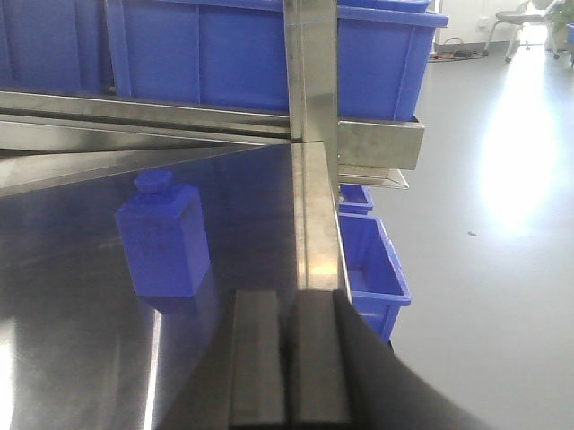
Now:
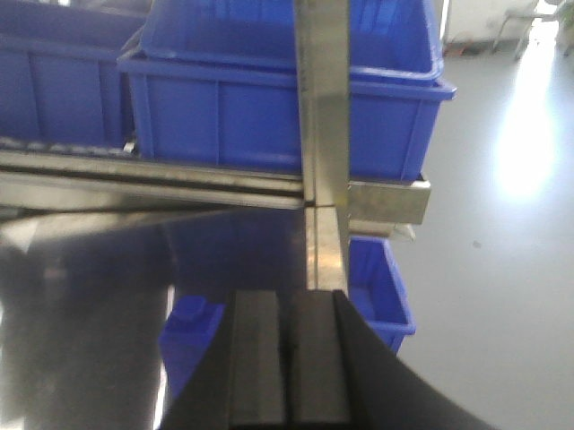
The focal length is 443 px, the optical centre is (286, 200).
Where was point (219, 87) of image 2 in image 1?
[200, 14]
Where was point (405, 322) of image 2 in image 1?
[401, 293]
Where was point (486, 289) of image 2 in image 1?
[483, 274]
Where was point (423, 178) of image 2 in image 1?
[417, 120]
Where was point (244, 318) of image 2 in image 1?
on the gripper
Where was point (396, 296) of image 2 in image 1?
[391, 267]
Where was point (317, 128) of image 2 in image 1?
[304, 51]
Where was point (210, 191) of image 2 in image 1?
[191, 131]
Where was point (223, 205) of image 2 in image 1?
[205, 144]
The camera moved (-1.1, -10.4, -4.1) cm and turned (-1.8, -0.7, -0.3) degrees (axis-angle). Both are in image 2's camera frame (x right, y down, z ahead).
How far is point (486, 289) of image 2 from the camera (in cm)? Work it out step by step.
Same point in image 1: (483, 274)
Lens distortion: small
Without the rotation = (483, 274) rotated by (1.8, 0.7, 0.3) degrees = (488, 261)
Disparity in y = 261 - 289 = -28 px
Pixels from centre = 261 - 200 = 61 px
Depth = (focal length * move down - pixels from centre * move ahead) / disparity = (443 * (-10.4) - 61 * (-4.1)) / (-28) = (-4607.2 - (-250.1)) / (-28) = -4357.1 / (-28) = 155.6 cm
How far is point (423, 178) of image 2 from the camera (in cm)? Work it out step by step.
Same point in image 1: (417, 120)
Lens distortion: small
Without the rotation = (417, 120) rotated by (1.8, 0.7, 0.3) degrees = (424, 106)
Disparity in y = 106 - 178 = -72 px
Pixels from centre = 106 - 200 = -94 px
Depth = (focal length * move down - pixels from centre * move ahead) / disparity = (443 * (-10.4) - (-94) * (-4.1)) / (-72) = (-4607.2 - 385.4) / (-72) = -4992.6 / (-72) = 69.3 cm
